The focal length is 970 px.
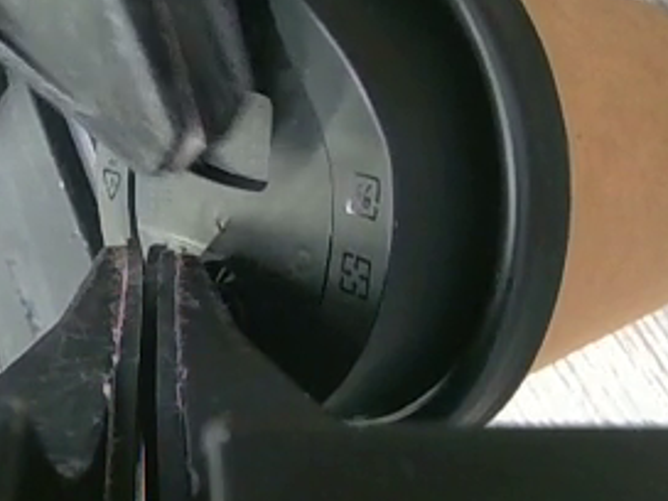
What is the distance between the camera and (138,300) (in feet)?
0.383

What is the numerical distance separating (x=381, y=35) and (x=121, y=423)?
6.2cm

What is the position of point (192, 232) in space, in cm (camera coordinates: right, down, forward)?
(-2.2, -0.3, 14.6)

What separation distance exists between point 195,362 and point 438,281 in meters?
0.038

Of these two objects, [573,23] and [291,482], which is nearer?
[291,482]

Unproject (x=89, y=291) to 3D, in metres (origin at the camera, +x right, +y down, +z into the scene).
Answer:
(-0.031, 0.005, 0.118)

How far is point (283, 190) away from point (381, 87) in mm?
20

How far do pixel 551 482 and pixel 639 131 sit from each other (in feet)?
0.400

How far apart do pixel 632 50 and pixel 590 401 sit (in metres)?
0.093

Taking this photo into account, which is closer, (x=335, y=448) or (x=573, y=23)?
(x=335, y=448)

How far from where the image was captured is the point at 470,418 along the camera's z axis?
0.130 meters

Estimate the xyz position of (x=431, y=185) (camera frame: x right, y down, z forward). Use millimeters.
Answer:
(11, -8, 119)

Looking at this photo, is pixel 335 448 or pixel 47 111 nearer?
pixel 335 448

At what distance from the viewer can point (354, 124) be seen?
4.66 inches

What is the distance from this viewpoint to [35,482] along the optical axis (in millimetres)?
40

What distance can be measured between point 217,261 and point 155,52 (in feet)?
0.121

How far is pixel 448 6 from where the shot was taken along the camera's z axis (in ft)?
0.417

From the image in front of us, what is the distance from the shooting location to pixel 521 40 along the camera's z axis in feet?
0.409

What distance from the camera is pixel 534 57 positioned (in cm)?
12.6

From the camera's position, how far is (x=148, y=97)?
0.118 meters

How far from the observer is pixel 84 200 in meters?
0.384

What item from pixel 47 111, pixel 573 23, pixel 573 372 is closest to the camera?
pixel 573 23

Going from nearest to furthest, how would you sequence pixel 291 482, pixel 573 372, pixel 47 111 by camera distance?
pixel 291 482 → pixel 573 372 → pixel 47 111
